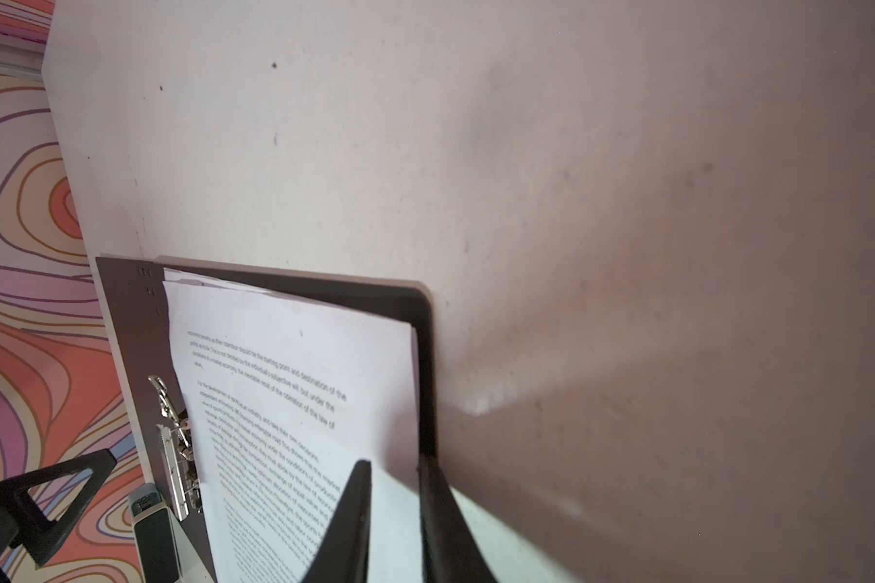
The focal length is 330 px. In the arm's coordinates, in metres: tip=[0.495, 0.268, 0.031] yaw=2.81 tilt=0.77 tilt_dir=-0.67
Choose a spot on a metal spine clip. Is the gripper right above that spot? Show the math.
Metal spine clip: pixel (176, 436)
Spot straight below the gripper: (411, 455)
Error right in the image ≈ -0.205 m
Error up in the image ≈ -0.083 m, after correcting for the viewing angle (in raw pixels, the point is above the landing spot)
Image right, in the arm's axes = (cos(yaw), sin(yaw)) = (cos(2.81), sin(2.81)) = (-0.946, 0.326)
Image up, in the arm's axes = (-sin(yaw), cos(yaw)) = (-0.326, -0.946)
Move = error right × image right + error up × image up = -0.205 × (-0.946, 0.326) + (-0.083) × (-0.326, -0.946) = (0.221, 0.012) m
Goal = tip + move = (0.495, 0.268) + (0.221, 0.012) = (0.716, 0.280) m
Distance to move = √(0.221² + 0.012²) = 0.221 m
Lined up (within 0.02 m)? 0.221 ≥ 0.02, so no
